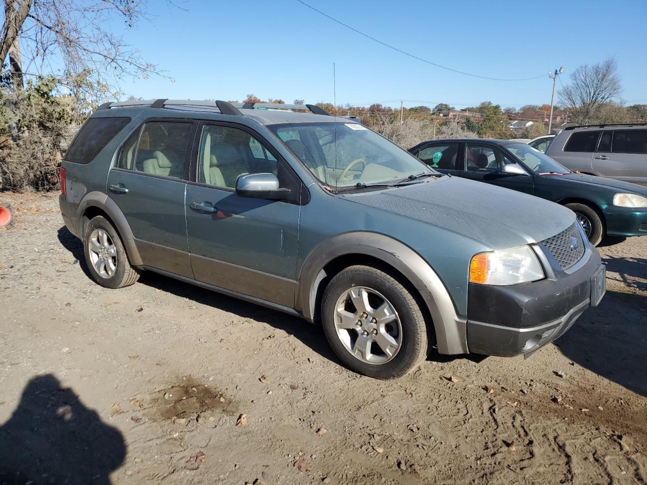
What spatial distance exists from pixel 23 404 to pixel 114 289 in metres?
2.21

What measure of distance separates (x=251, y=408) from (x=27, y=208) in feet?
25.2

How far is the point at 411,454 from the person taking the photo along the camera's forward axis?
2887 mm

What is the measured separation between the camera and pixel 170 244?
15.3 ft

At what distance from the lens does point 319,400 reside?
343cm

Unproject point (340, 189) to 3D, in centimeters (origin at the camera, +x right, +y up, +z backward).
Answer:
(13, 40, -389)

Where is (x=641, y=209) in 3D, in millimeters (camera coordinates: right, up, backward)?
(4214, 432, -6879)

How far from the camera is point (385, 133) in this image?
19422 millimetres

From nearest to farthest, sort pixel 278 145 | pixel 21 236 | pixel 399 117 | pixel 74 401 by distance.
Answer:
1. pixel 74 401
2. pixel 278 145
3. pixel 21 236
4. pixel 399 117

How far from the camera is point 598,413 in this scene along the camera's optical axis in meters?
3.28

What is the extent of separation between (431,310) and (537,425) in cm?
92

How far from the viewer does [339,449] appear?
293 cm

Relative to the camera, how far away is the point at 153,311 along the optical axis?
493cm

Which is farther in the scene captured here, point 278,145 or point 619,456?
point 278,145

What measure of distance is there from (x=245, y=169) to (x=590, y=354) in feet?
10.3

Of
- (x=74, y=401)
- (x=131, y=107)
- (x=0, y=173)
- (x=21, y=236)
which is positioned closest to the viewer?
(x=74, y=401)

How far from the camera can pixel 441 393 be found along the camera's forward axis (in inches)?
138

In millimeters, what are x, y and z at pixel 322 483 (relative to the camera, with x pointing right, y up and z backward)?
(-4, -1237, -2664)

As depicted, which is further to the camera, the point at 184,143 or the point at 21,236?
the point at 21,236

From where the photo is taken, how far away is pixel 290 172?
3898 mm

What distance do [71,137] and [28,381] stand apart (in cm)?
808

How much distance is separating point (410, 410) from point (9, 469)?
2292 millimetres

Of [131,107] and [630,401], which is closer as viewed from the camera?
[630,401]
